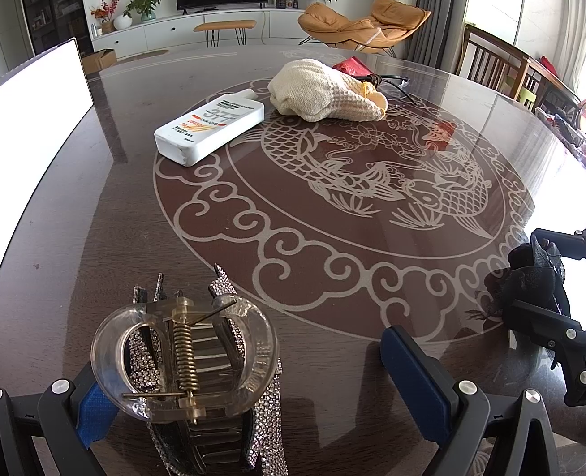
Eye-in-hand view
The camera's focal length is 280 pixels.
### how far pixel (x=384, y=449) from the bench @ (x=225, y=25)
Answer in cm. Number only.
282.9

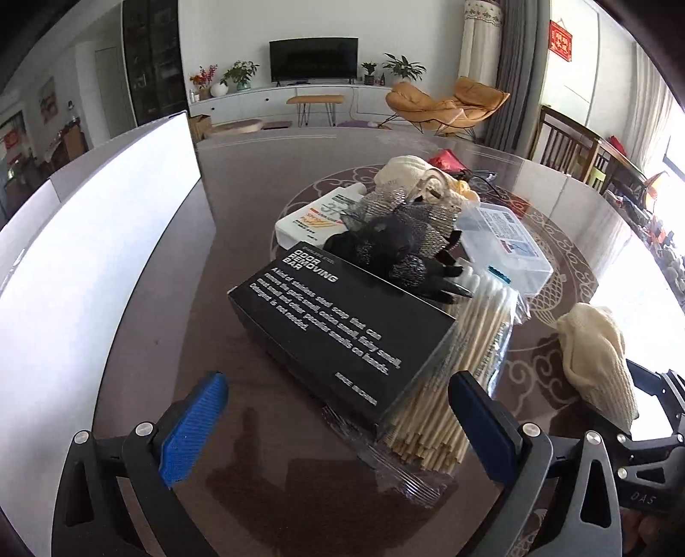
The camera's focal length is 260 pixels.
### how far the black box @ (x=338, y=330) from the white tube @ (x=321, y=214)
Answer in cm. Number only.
12.6

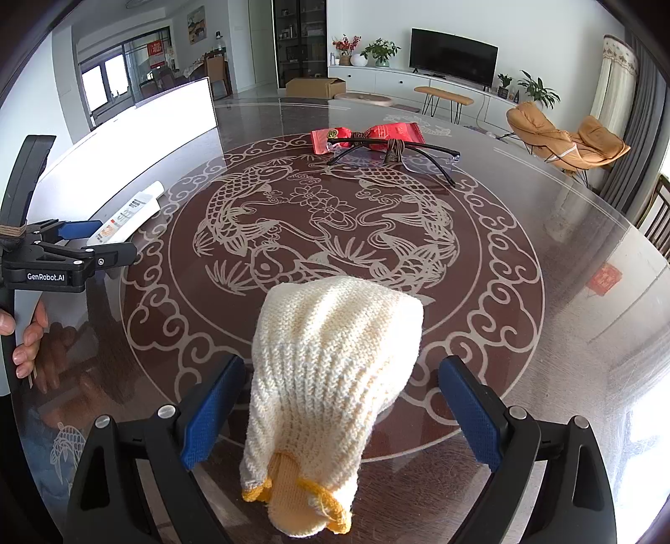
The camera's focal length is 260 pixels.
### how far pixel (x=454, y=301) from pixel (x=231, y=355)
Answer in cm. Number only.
12.4

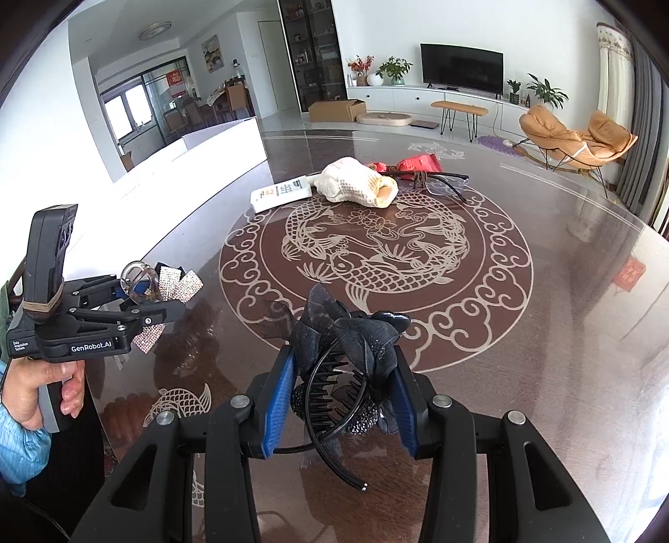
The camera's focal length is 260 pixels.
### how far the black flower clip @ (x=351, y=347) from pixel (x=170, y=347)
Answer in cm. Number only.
19.9

